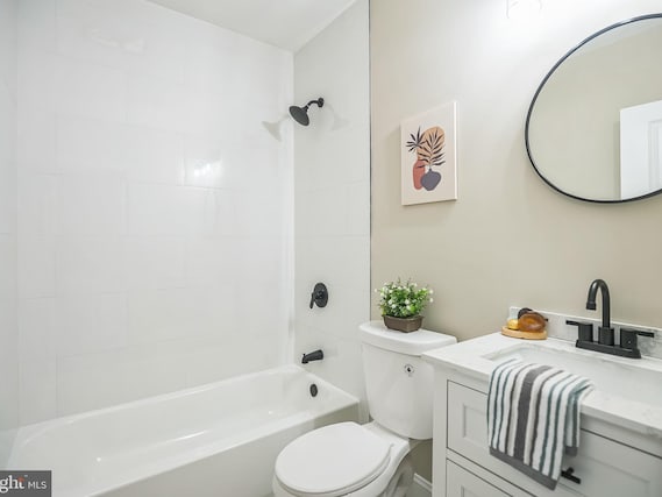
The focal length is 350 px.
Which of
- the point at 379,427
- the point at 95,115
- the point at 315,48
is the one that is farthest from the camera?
the point at 315,48

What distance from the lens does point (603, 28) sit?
1018 mm

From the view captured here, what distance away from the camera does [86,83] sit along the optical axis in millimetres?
1813

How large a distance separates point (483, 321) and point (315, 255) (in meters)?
1.16

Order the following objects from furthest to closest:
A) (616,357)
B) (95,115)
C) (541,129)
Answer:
(95,115), (541,129), (616,357)

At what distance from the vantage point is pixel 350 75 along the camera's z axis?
197cm

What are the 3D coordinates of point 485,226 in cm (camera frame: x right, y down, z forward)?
(61, -9, 135)

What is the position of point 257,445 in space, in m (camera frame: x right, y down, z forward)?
(-0.33, 0.88, 1.57)

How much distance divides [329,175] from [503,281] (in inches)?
47.4

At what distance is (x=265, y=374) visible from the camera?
90.7 inches

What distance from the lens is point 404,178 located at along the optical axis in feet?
5.38

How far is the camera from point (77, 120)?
70.5 inches

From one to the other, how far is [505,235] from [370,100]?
1.03 meters

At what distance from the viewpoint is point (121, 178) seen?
190 centimetres

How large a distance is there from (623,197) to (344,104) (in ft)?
4.79

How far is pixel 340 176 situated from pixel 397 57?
2.22ft

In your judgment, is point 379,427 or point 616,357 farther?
point 379,427

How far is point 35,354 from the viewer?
170cm

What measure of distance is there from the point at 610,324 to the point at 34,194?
7.79 ft

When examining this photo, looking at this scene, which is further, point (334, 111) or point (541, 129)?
point (334, 111)

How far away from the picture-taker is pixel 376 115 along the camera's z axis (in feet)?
5.97

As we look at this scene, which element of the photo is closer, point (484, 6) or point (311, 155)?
point (484, 6)

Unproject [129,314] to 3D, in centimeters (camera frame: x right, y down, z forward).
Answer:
(-109, 36, 193)
